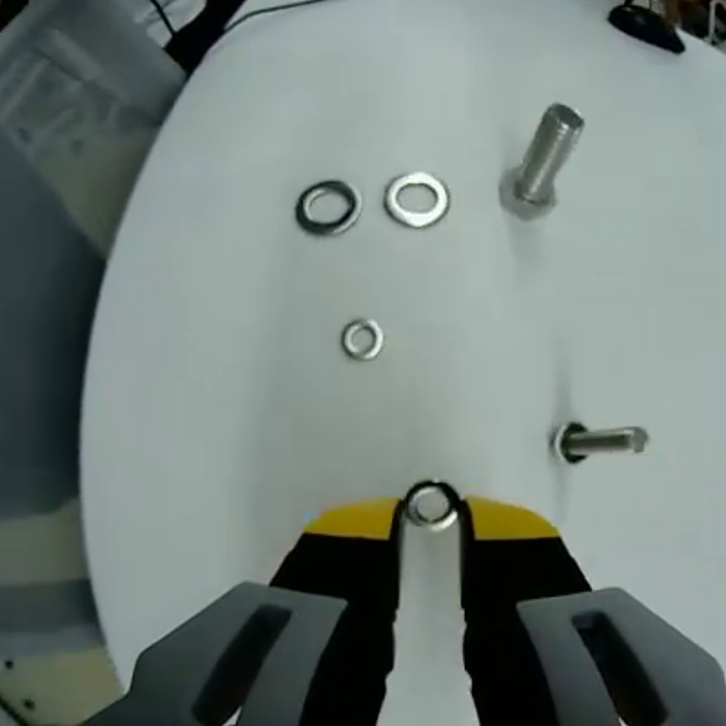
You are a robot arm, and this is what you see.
Question: Hey, how would you shift the small washer at (412, 218) so it ends up where the inner washer at (356, 327) is? Use the camera's left/right, up/down and forward/back. I need it in mm. Use signs: + is left and down and forward.
Answer: [+25, +56, -18]

Question: Does the small washer at (412, 218) measure over 50 mm across?
Answer: nope

